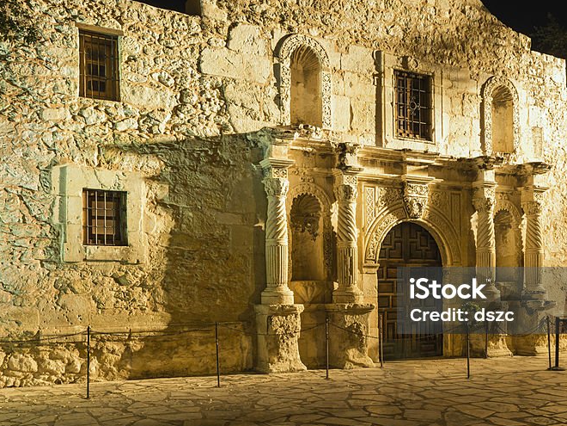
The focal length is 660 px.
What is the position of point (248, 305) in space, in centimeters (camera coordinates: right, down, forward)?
(-59, 159, 1142)

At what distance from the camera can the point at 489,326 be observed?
13.4m

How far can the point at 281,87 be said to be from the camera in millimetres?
12074

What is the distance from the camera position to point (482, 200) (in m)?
13.6

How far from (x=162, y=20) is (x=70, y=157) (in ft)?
9.32

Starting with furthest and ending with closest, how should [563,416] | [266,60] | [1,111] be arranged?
1. [266,60]
2. [1,111]
3. [563,416]

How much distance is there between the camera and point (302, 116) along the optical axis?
12.7m

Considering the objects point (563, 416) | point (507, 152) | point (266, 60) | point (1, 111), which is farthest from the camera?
point (507, 152)

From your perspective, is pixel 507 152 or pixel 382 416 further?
pixel 507 152

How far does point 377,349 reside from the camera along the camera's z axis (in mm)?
12532

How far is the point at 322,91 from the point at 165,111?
3.08m

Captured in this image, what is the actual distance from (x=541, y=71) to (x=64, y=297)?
11479 millimetres

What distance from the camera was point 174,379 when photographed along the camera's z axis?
10418 mm

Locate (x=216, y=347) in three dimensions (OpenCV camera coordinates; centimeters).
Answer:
(-107, 213, 1059)

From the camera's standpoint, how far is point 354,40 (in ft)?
42.3

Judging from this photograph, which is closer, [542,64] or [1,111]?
[1,111]

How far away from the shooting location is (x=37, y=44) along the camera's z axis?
10.1 m

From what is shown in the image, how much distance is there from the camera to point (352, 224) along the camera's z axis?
12057mm

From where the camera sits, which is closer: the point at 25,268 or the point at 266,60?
the point at 25,268

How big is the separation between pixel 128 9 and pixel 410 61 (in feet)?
18.8

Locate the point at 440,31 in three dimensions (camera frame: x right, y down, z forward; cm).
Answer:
(334, -386, 1387)

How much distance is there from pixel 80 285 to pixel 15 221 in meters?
1.33

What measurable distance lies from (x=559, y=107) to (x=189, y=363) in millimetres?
10394
